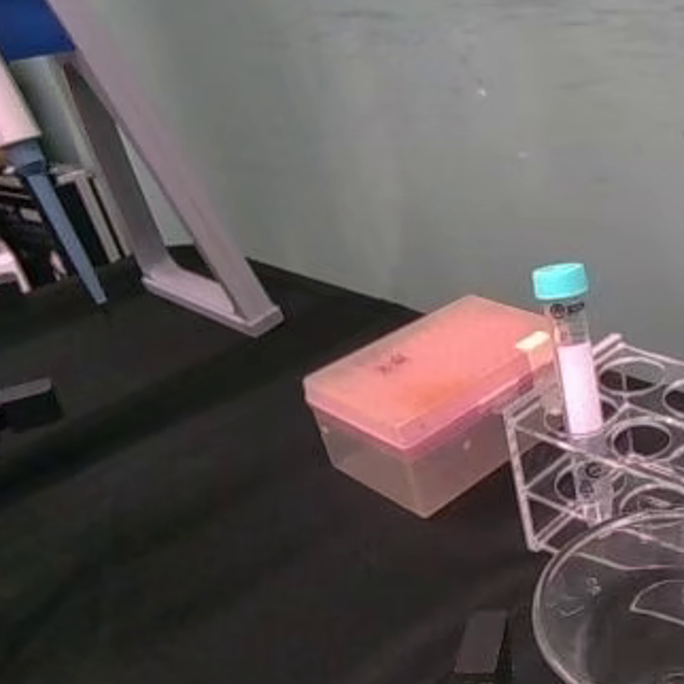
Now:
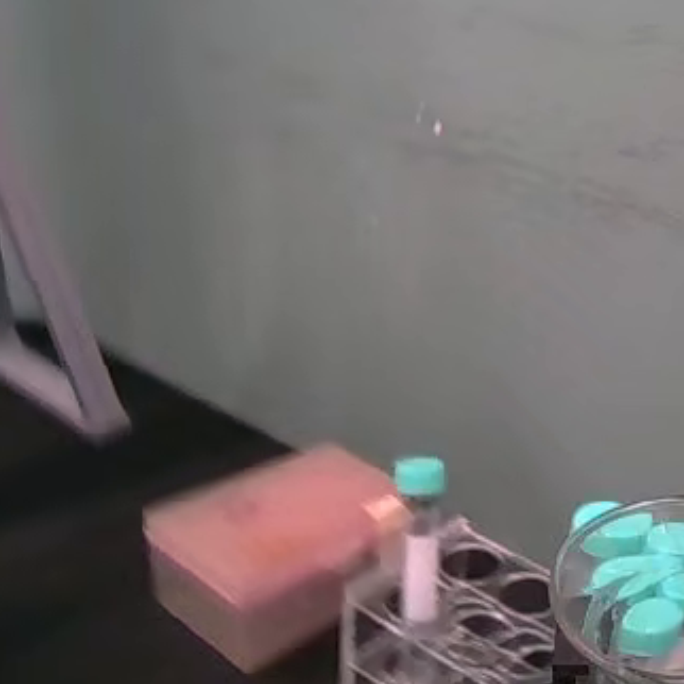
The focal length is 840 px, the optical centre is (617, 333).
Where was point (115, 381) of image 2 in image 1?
[262, 280]
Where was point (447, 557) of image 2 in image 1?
[605, 372]
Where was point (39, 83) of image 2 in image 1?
[149, 38]
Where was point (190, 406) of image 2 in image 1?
[335, 295]
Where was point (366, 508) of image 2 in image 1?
[516, 346]
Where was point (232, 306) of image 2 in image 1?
[365, 216]
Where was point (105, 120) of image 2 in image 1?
[213, 57]
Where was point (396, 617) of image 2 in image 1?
[561, 432]
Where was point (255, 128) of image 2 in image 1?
[349, 26]
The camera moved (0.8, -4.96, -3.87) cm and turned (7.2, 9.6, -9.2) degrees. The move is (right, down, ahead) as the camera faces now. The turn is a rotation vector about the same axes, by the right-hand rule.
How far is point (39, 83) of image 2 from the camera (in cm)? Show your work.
Match in image 1: (149, 38)
Lens distortion: too large to triangulate
Depth ≈ 119.9 cm
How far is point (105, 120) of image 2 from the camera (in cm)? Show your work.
Match in image 1: (213, 57)
Lens distortion: small
Without the rotation = (213, 57) rotated by (-7.2, -9.6, 9.2) degrees = (90, 74)
Disparity in y = 74 - 120 = -46 px
Pixels from centre = 74 - 333 = -259 px
Depth = (focal length · move down - pixels from centre · move ahead) / disparity = (840 · (-4.96) - (-259) · (-3.87)) / (-46) = (-4166.4 - 1002.33) / (-46) = -5168.73 / (-46) = 112.4 cm
